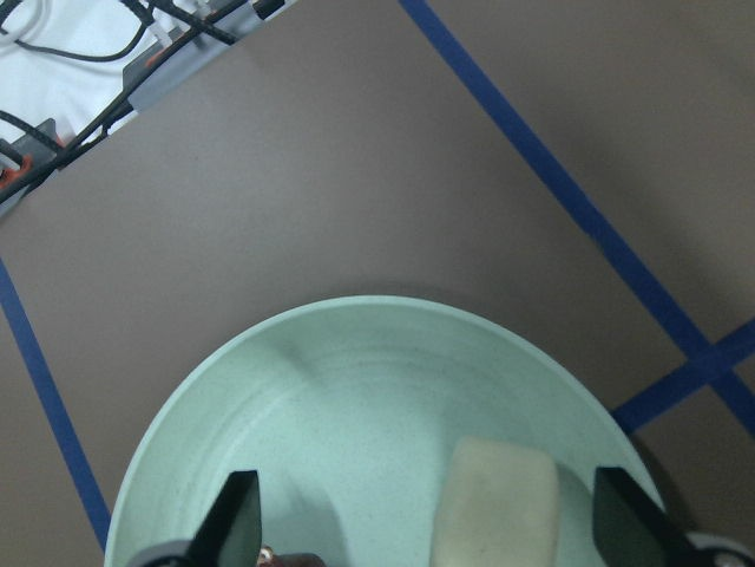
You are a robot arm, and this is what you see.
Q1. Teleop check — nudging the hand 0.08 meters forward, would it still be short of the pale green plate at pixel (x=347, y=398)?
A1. No

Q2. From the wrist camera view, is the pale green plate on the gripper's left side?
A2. Yes

